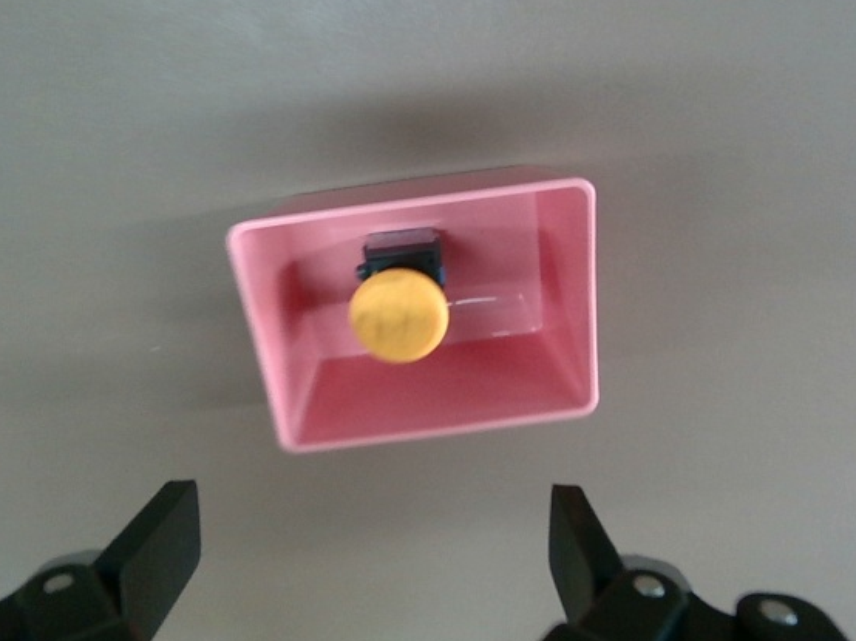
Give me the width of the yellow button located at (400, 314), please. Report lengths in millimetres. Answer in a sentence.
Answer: From the image, the width of the yellow button located at (400, 314) is estimated at 39 millimetres.
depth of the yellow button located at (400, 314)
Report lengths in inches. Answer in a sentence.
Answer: In this image, the depth of the yellow button located at (400, 314) is roughly 9.3 inches.
